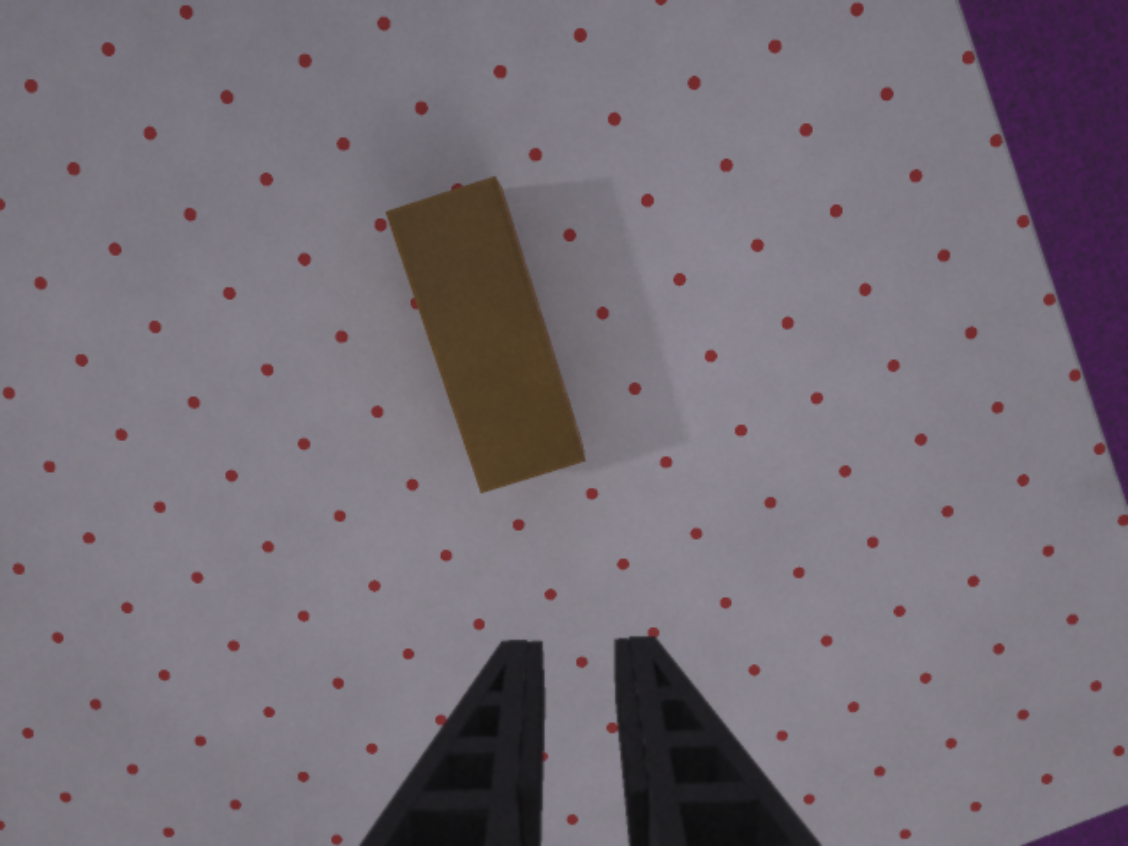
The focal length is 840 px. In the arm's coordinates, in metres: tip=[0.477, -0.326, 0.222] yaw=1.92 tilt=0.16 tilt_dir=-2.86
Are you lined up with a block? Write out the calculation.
Block: at (487, 333)
Going straight down, the gripper lands at: (568, 474)
Gap right in the picture ~ -0.021 m
Gap up in the picture ~ 0.046 m
Picture right, in the arm's axes = (cos(yaw), sin(yaw)) = (cos(1.92), sin(1.92)) = (-0.342, 0.940)
Picture up, in the arm's axes = (-sin(yaw), cos(yaw)) = (-0.940, -0.342)
Move = gap right * picture right + gap up * picture up = -0.021 * (-0.342, 0.940) + 0.046 * (-0.940, -0.342) = (-0.036, -0.035) m
New position = tip + move = (0.477, -0.326) + (-0.036, -0.035) = (0.441, -0.361) m
Length of the move = sqrt((-0.036)**2 + (-0.035)**2) = 0.050 m
Lined up (within 0.02 m)? 0.050 >= 0.02, so no
